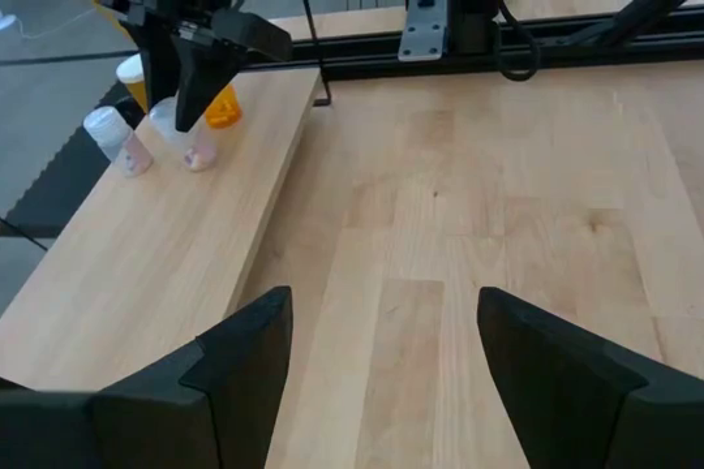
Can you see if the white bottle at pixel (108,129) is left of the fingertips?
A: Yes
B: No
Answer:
A
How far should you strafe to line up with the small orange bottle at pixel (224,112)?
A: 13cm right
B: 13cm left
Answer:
B
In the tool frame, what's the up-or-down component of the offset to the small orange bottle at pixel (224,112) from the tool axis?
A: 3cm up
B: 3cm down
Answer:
A
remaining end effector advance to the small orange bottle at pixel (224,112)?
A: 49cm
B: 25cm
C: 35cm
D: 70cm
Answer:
C
